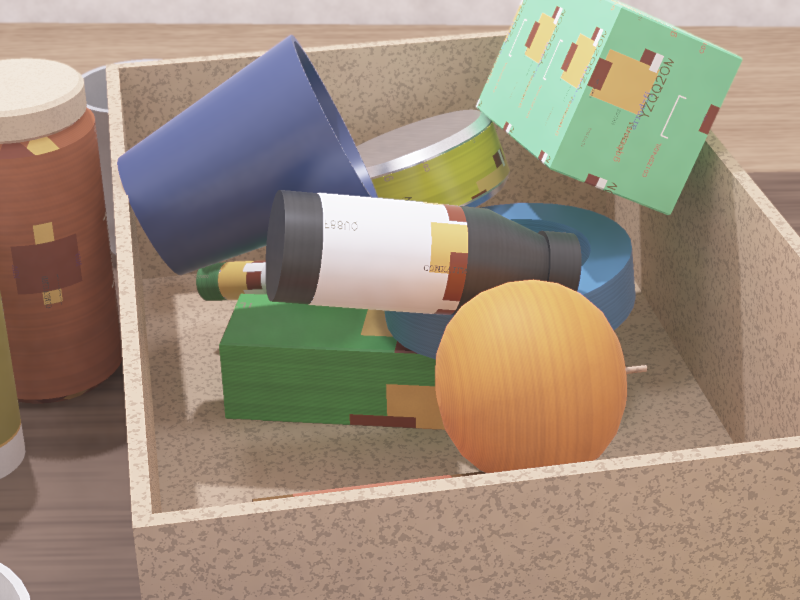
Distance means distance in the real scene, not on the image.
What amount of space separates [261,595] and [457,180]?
0.969ft

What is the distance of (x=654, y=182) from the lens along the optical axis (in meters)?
0.718

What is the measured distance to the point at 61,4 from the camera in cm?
337.3

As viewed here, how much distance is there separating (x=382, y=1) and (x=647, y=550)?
9.355 feet

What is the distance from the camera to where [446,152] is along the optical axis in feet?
2.529

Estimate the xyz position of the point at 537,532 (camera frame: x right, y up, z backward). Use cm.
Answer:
(4.3, -7.3, -53.4)

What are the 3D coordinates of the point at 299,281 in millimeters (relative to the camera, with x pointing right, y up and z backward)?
(-39, 7, -654)

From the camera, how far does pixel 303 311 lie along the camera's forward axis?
2.534ft

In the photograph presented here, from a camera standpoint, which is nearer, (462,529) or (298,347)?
(462,529)

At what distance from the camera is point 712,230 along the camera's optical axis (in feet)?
2.434

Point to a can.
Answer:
(438, 160)

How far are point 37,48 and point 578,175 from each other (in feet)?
8.886

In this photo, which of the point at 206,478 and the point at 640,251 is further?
the point at 640,251

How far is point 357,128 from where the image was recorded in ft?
2.842

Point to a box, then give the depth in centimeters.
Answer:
[608,95], 70.1 centimeters

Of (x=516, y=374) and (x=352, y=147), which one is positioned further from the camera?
(x=352, y=147)

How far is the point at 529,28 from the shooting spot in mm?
785

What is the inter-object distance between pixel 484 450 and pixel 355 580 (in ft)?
0.352

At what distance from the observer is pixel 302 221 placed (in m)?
0.652
